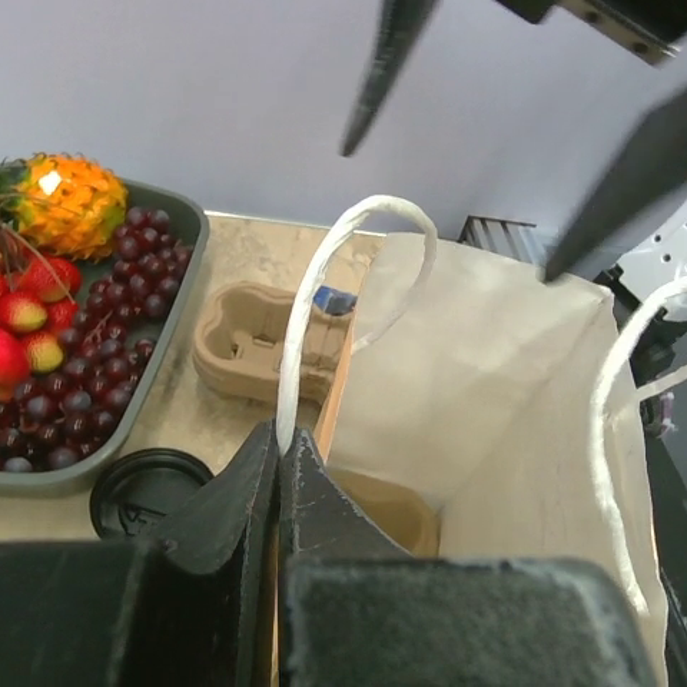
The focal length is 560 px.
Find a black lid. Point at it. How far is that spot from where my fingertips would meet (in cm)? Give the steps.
Where the fingertips would meet: pixel (284, 440), depth ~ 14.8 cm
Black lid: pixel (149, 483), depth ~ 42.5 cm
Forward = object depth - fingertip depth = 42.5 - 14.8 = 27.7 cm
Right of the fingertips ~ -11.8 cm
Down from the fingertips ~ 7.9 cm
Distance = sqrt(forward**2 + right**2 + down**2) = sqrt(27.7**2 + (-11.8)**2 + 7.9**2) = 31.1 cm
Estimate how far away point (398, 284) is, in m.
0.289
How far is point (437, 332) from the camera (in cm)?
31.2
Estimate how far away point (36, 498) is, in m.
0.413
